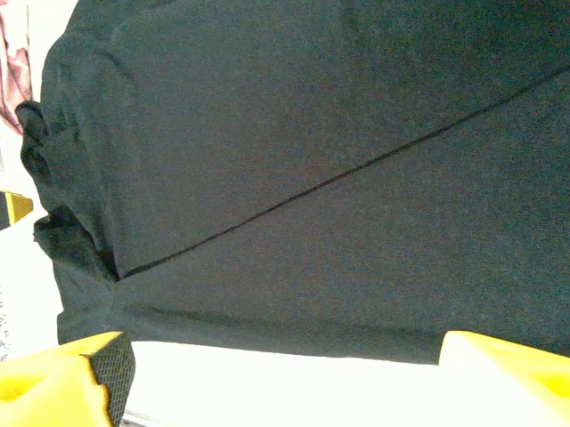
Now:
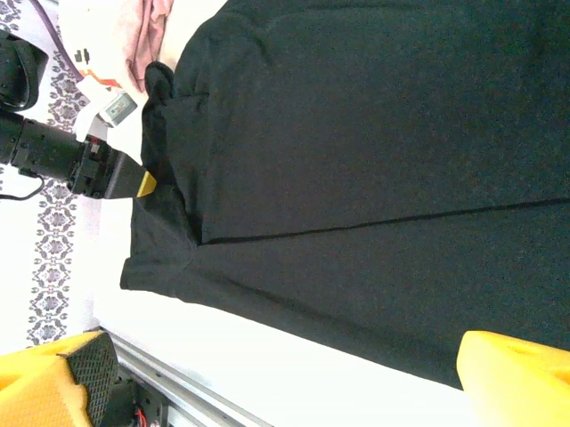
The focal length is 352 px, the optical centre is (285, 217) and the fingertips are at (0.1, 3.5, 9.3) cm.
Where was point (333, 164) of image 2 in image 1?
[214, 164]
